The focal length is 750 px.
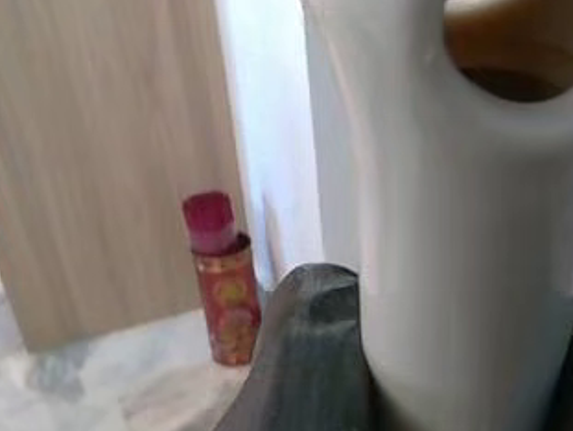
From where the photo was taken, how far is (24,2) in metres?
1.235

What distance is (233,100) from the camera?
1351 millimetres

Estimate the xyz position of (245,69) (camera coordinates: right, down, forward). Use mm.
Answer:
(-59, -227, 1208)

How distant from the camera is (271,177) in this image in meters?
1.222

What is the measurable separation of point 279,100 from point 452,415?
3.381ft

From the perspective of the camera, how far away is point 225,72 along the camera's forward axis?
4.468ft

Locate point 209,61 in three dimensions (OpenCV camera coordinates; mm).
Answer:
(-129, -264, 1350)

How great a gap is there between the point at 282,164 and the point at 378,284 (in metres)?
1.080

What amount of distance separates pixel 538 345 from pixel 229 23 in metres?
1.220

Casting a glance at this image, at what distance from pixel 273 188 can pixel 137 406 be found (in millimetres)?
452

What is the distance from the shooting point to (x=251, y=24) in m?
1.120

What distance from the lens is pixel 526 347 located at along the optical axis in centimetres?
6.4

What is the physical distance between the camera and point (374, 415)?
7.1 cm

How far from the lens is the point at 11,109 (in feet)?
4.273

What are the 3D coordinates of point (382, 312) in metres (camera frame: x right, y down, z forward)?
(0.009, 0.009, 0.067)

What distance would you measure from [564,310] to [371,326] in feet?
0.058

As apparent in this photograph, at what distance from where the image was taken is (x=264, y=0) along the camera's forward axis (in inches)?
40.69
